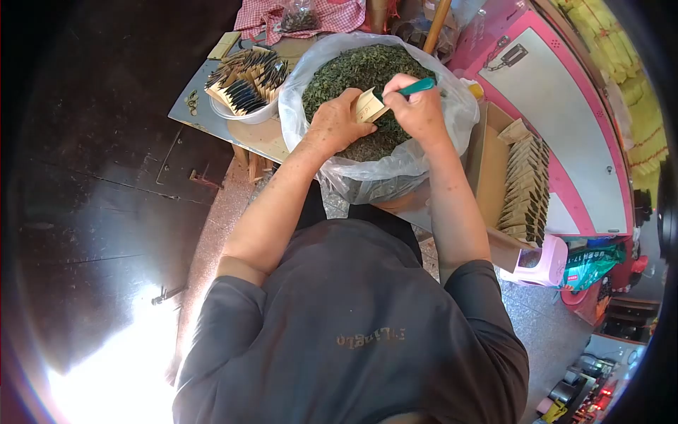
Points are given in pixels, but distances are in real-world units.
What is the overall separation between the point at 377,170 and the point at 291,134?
155 millimetres

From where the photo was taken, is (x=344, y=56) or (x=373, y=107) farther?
(x=344, y=56)

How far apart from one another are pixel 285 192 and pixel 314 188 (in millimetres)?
275

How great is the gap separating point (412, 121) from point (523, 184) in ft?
1.431

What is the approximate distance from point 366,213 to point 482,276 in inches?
13.79

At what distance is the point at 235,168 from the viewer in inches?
36.19

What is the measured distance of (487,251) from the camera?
0.268 metres

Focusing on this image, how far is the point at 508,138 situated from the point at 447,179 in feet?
1.423

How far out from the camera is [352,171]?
12.80 inches

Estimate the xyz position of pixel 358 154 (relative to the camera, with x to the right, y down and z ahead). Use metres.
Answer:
(0.022, -0.091, 0.353)

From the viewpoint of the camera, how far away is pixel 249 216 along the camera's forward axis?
254 mm

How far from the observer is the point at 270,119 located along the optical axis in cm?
41.9

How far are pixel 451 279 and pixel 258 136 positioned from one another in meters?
0.449

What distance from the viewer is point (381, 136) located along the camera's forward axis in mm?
396

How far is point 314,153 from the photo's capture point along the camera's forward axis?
0.275 m

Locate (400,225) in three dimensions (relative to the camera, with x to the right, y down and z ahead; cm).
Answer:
(14.0, 3.8, 52.8)

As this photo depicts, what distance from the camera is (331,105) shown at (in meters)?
0.287

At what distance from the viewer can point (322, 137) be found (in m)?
0.277

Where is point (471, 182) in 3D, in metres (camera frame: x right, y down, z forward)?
(0.283, -0.060, 0.421)
